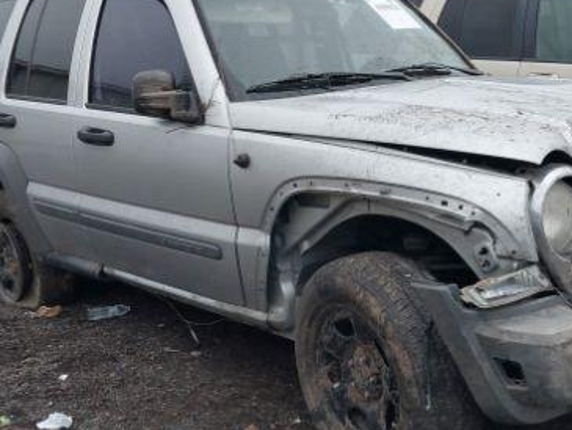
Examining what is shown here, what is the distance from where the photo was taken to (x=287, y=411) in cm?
370

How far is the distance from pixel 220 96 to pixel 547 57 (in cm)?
380

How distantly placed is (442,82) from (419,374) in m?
1.56

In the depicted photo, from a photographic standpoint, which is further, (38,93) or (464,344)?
(38,93)

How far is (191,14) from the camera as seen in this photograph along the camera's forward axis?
3689mm

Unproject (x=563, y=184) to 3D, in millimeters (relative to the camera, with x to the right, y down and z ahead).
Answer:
(922, -102, 2647)

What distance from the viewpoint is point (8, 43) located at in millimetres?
4977

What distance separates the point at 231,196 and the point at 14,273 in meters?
2.46

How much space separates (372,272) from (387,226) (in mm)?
358

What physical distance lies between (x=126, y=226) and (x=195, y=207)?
0.56 meters

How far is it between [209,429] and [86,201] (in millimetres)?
1406

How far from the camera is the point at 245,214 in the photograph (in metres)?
3.39

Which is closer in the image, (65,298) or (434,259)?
(434,259)

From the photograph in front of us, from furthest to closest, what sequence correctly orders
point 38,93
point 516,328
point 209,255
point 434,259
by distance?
point 38,93 → point 209,255 → point 434,259 → point 516,328

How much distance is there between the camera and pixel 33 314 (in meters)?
5.26

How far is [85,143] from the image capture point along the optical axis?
417cm

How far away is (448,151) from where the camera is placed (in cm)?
274

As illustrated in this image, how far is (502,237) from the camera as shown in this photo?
251 centimetres

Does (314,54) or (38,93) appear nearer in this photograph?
(314,54)

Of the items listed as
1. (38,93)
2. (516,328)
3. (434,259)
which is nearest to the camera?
(516,328)

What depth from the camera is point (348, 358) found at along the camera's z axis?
3058 mm

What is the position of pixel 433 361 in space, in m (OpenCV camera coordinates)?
(0.49, 0.49, 2.68)

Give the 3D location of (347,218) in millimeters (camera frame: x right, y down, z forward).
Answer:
(228, 15, 3027)
